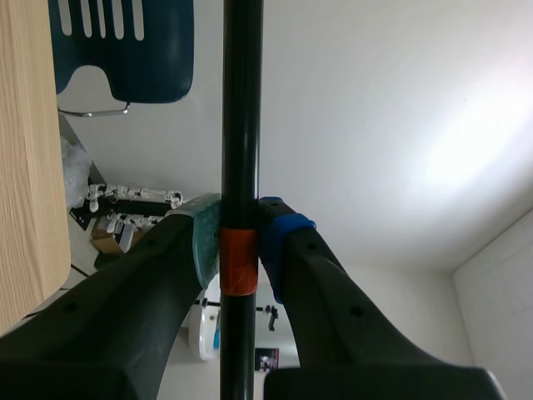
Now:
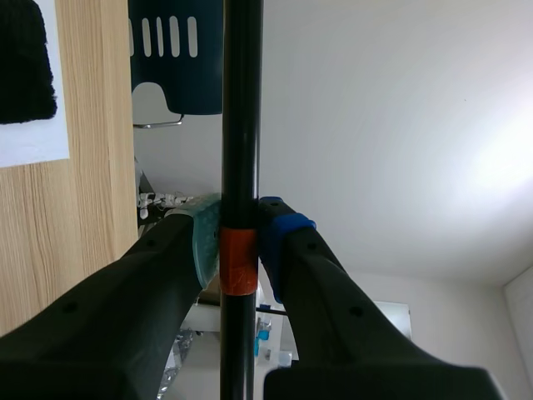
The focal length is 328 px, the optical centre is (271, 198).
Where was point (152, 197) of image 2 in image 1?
[103, 188]
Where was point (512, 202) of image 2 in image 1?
[461, 195]
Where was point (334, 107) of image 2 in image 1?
[292, 98]
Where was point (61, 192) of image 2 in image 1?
out of view
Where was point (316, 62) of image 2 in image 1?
[274, 50]
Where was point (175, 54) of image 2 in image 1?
[119, 36]
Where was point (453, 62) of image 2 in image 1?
[408, 56]
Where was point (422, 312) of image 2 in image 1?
[378, 299]
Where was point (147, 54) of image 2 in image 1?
[88, 34]
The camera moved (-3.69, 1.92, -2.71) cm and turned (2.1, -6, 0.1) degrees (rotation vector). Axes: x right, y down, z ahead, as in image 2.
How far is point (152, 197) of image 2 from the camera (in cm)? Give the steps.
Same point in image 1: (103, 188)
Lens distortion: small
With the camera's turn undone = (103, 188) rotated by (-2.1, 6, -0.1) degrees = (144, 200)
Disparity in x = 144 - 152 = -8 px, too small to triangulate
Depth by eye: about 181.1 cm
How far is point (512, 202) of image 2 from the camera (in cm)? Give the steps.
Same point in image 1: (461, 195)
Lens distortion: small
With the camera's turn undone = (461, 195) rotated by (-2.1, 6, -0.1) degrees = (510, 207)
Disparity in y = 207 - 202 = 5 px, too small to triangulate
Depth by eye: about 158.7 cm
